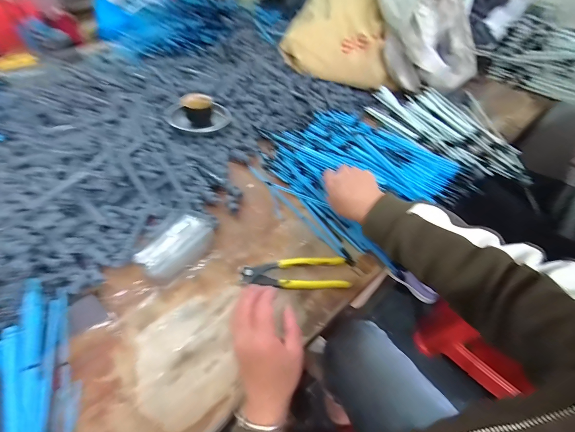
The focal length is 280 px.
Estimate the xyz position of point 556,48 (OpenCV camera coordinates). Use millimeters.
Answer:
(789, -493, 816)

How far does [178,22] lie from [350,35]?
0.633 m

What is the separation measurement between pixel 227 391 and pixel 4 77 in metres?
0.993

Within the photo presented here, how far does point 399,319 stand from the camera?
1123 millimetres

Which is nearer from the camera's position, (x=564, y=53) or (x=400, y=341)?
(x=564, y=53)

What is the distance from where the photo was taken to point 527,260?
11.15 inches

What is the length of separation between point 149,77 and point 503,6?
1137 millimetres

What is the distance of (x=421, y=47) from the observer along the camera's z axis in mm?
622

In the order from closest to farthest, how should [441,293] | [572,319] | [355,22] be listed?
[572,319] < [441,293] < [355,22]

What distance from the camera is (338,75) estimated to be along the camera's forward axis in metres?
0.756

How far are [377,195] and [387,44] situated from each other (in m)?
0.492

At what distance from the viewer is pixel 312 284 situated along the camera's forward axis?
0.411 metres

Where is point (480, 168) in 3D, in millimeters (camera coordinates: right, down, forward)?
(404, -100, 580)

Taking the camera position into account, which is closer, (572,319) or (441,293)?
(572,319)

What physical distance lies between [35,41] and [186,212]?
46.64 inches

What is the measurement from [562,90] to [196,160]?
103.8 cm

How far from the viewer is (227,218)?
0.502 m

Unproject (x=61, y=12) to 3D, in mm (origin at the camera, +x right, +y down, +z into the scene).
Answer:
(-1035, -929, 1268)

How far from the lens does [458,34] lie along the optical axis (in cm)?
78.9

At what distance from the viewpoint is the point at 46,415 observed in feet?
0.974

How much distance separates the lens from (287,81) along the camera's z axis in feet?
2.369

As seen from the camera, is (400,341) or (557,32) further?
(400,341)

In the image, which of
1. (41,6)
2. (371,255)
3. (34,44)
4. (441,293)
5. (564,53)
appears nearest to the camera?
(441,293)
